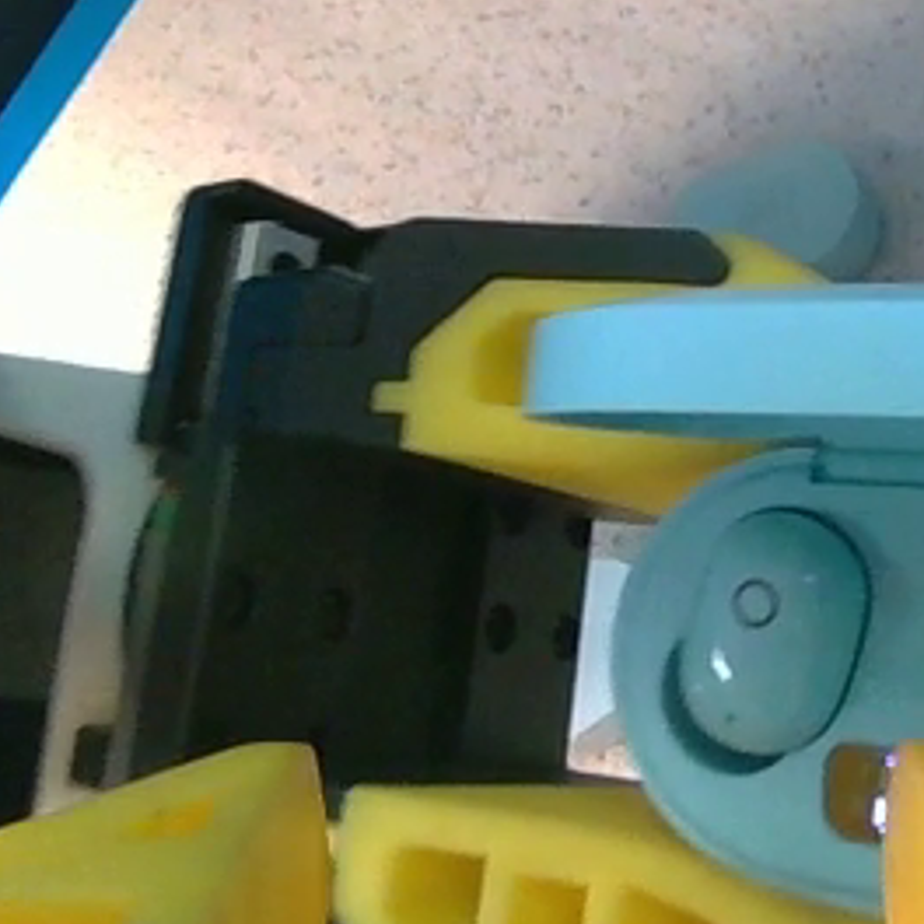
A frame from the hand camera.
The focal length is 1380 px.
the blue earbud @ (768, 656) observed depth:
0.119 m
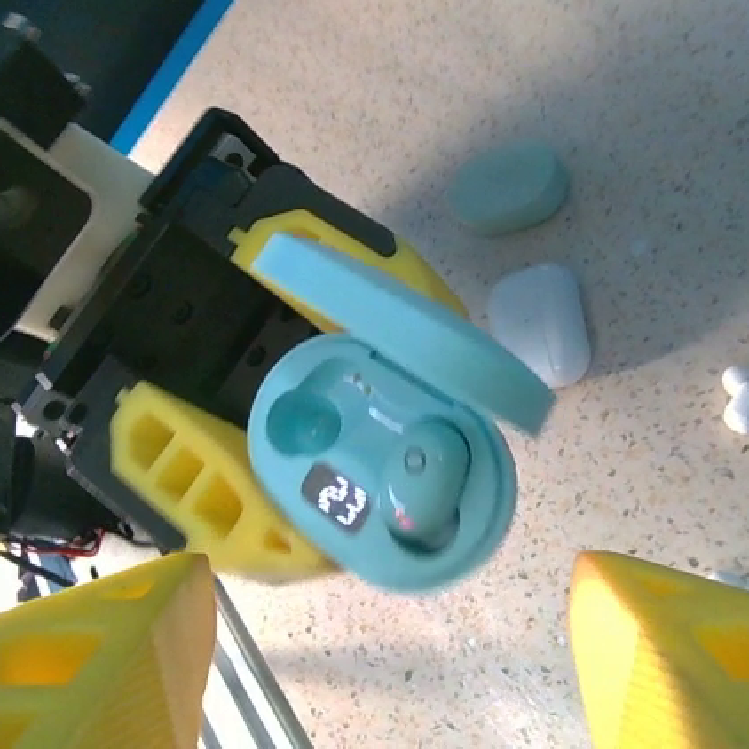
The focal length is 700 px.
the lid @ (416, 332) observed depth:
0.100 m
